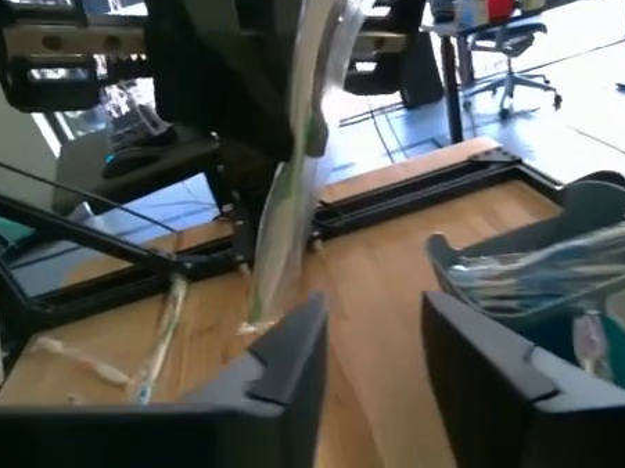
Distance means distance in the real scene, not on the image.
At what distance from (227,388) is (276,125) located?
0.335ft

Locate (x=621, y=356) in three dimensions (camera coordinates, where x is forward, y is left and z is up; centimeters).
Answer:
(29.6, -21.4, -8.5)

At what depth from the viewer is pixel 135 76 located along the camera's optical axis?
0.19 m

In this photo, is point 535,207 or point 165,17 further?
point 535,207

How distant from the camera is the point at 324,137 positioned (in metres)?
0.15

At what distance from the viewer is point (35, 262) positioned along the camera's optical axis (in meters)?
2.96

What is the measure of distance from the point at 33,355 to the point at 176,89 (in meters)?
0.55

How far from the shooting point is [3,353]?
0.60 metres

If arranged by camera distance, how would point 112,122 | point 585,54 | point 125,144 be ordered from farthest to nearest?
point 585,54 > point 112,122 > point 125,144

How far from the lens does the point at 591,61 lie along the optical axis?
3.44m

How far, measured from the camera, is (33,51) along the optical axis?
0.559 feet

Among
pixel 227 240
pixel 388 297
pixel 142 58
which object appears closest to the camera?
pixel 142 58

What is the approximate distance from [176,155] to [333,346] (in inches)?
24.96

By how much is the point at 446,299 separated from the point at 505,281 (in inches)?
14.09

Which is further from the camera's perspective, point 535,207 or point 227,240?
point 227,240

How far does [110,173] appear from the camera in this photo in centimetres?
94.0

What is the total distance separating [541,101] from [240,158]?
3.25 metres

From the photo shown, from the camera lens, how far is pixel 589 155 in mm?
2341

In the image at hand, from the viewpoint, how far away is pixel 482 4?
6.570ft

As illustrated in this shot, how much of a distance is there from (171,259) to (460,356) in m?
0.59

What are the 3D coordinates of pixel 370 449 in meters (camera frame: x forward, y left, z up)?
(0.351, -0.046, -0.170)

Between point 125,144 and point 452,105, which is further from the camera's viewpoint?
point 452,105

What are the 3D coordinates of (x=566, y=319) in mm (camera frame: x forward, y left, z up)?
(319, -187, -63)
